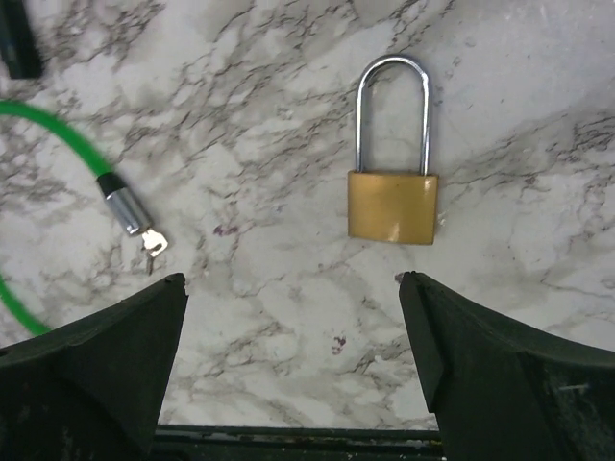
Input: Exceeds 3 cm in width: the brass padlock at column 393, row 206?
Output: yes
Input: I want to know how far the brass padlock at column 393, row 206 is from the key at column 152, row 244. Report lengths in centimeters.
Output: about 21.8 cm
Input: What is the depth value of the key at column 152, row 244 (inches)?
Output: about 13.2 in
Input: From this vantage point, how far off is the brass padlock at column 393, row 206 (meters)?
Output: about 0.236 m
